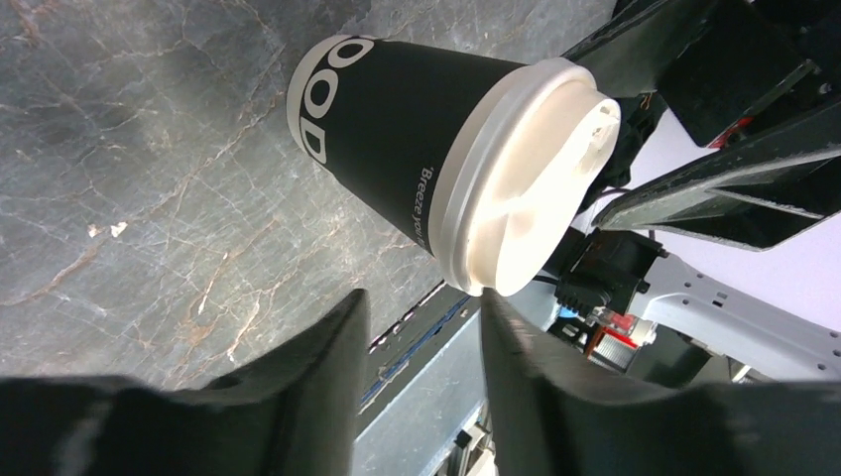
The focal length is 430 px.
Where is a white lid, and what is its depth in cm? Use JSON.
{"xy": [536, 139], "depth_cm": 12.4}
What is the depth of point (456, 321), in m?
0.49
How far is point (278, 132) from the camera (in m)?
0.19
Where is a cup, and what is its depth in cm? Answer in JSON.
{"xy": [465, 139], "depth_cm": 12.8}
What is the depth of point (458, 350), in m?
0.56
